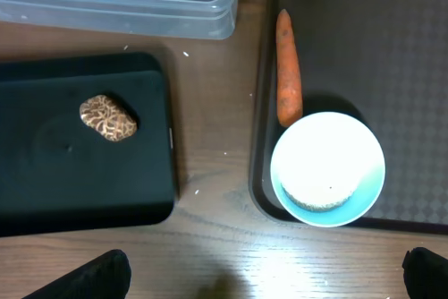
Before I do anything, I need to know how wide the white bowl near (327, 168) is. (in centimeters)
approx. 12cm
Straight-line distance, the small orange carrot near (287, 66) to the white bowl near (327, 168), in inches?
approx. 5in
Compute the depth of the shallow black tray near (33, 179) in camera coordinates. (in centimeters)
approx. 35cm
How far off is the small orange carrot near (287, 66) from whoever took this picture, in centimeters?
approx. 32cm
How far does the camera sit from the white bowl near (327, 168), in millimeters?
approx. 336mm
